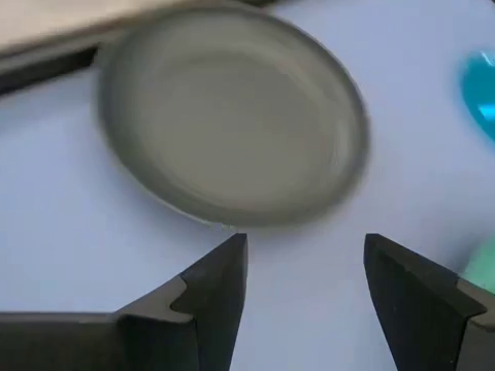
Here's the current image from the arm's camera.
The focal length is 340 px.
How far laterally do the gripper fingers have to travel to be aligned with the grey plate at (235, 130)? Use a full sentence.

The side offset from the fingertips to the grey plate at (235, 130) works out to 4.0 cm to the left.

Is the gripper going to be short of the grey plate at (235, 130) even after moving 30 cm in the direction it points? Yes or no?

no

